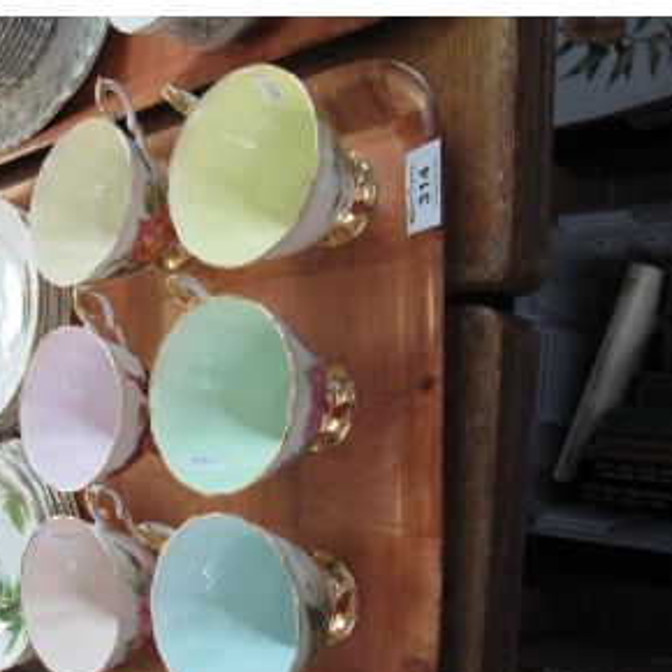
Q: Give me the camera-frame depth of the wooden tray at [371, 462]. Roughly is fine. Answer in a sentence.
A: Along the camera's viewing axis, the wooden tray at [371, 462] is 66 cm out.
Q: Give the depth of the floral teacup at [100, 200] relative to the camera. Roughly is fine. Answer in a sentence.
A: The floral teacup at [100, 200] lies at roughly 76 cm from the camera.
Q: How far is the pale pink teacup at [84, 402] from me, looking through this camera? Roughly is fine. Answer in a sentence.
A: The camera is separated from the pale pink teacup at [84, 402] by 77 cm.
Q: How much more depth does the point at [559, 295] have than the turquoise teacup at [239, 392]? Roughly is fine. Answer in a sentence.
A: The depth of the point at [559, 295] exceeds that of the turquoise teacup at [239, 392] by 48 cm.
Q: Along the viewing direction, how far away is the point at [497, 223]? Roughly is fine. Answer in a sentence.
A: The camera sees the point at [497, 223] at a depth of 63 cm.
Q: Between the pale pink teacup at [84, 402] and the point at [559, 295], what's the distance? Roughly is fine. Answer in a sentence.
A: The segment joining the pale pink teacup at [84, 402] and the point at [559, 295] has a length of 55 cm.
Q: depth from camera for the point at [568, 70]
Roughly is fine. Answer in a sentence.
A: The point at [568, 70] is at a depth of 121 cm.
